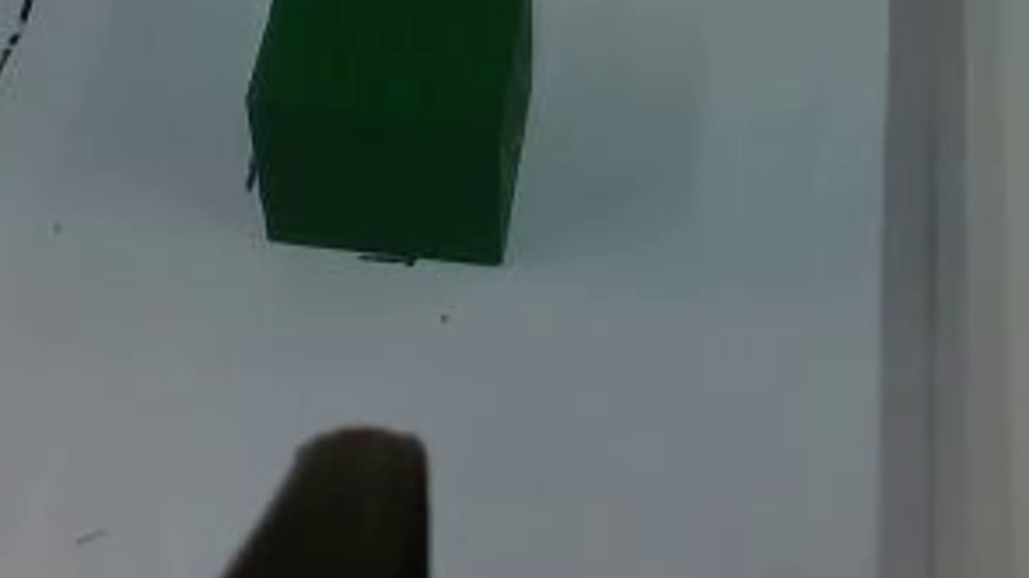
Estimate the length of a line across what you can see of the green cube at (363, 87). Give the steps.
Physical span ≈ 5.1 cm
Endpoints: (254, 78), (526, 102)
Span in the image = √((526 − 254)² + (102 − 78)²) = 273 px
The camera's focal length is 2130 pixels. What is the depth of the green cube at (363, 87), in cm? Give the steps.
Depth = focal length × physical span / span in the image = 2130 × 5.1 / 273 = 39.8 cm
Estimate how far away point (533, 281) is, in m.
0.426
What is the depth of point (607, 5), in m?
0.475
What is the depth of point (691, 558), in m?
0.385
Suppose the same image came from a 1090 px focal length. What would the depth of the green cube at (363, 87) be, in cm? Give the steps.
Depth = focal length × physical span / span in the image = 1090 × 5.1 / 273 = 20.4 cm
